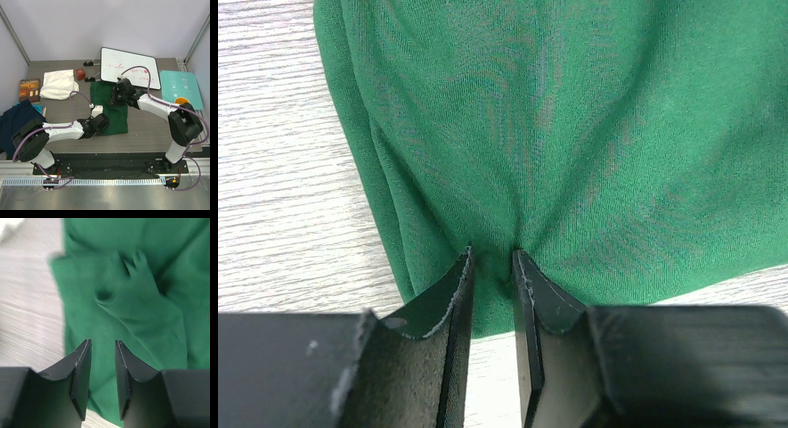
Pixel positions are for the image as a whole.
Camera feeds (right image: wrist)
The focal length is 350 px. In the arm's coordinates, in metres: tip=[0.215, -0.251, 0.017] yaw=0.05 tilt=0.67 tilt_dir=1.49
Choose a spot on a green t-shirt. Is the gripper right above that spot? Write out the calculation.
Green t-shirt: at (592, 134)
Spot straight below the gripper: (496, 258)
Offset right in the image ~ 0.040 m
Offset up in the image ~ 0.052 m
Image right, in the arm's axes = (cos(yaw), sin(yaw)) = (cos(0.05), sin(0.05)) = (0.999, 0.050)
Image up, in the arm's axes = (-sin(yaw), cos(yaw)) = (-0.050, 0.999)
Move = offset right * image right + offset up * image up = 0.040 * (0.999, 0.050) + 0.052 * (-0.050, 0.999) = (0.037, 0.054) m
Goal = tip + move = (0.215, -0.251) + (0.037, 0.054) = (0.252, -0.197) m
Length of the move = sqrt(0.037**2 + 0.054**2) = 0.065 m
Lined up (within 0.02 m)? 0.065 >= 0.02, so no
